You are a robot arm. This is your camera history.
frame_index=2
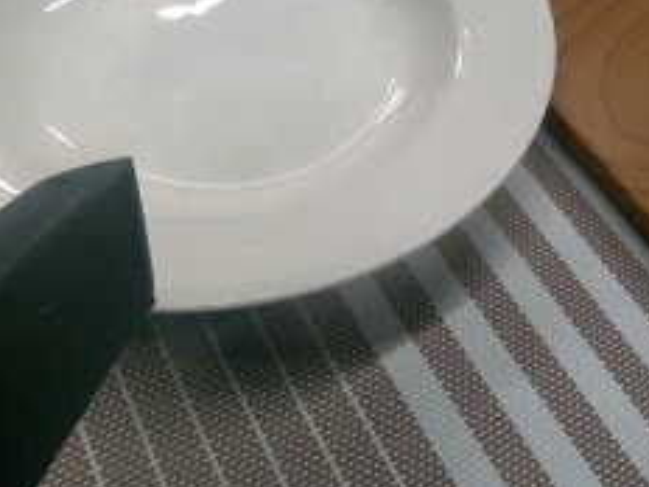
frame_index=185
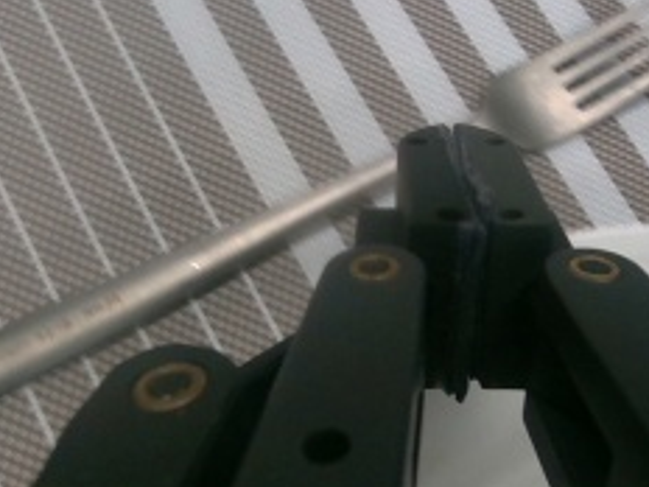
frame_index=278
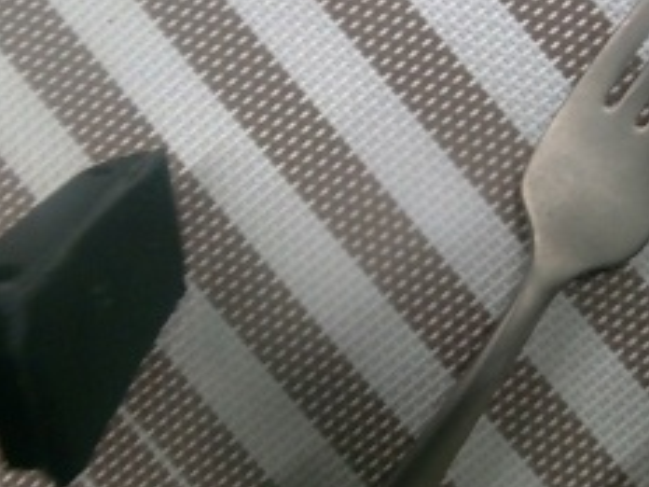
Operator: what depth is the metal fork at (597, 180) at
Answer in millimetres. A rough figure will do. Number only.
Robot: 89
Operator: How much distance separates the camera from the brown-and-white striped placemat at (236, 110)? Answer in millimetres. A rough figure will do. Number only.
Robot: 100
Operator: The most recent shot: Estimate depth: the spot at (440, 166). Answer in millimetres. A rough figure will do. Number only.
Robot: 95
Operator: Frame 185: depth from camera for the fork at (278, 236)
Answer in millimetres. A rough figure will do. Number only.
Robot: 141
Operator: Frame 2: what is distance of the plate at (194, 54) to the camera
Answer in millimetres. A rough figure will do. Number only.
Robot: 217
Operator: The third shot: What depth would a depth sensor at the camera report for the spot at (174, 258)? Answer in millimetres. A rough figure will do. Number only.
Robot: 87
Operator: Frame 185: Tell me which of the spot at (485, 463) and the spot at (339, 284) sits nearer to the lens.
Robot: spot at (339, 284)
